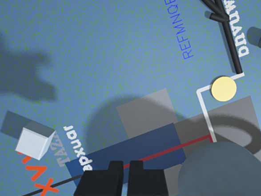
[request] wrist camera vertical offset from the gripper's centerline to the coin
Use a full sentence.
[reply] For the arm to point straight at the coin, its up/down shift in the gripper's own frame is 4.4 cm up.
[request] wrist camera vertical offset from the gripper's centerline to the mug
Use a full sentence.
[reply] For the arm to point straight at the mug, its up/down shift in the gripper's own frame is 1.3 cm down.
[request] How do I reposition the tool tip sideways and up or down so it's aimed at the block? Use a full sentence.
[reply] Aiming the tool tip at the block without moving forward requires 8.3 cm left and 0.2 cm up.
[request] For the mug, what's the left/right correction for the gripper? Use a full sentence.
[reply] The horizontal offset in the image from the tool tip to the mug is 7.4 cm right.
[request] With respect to the gripper, is the coin located on the left or on the right? Use a full sentence.
[reply] The side of the gripper that the coin is on is the right.
[request] Is the mug still farther away than 3 cm along the line the tool tip is pointing? Reply YES or NO.
[reply] NO
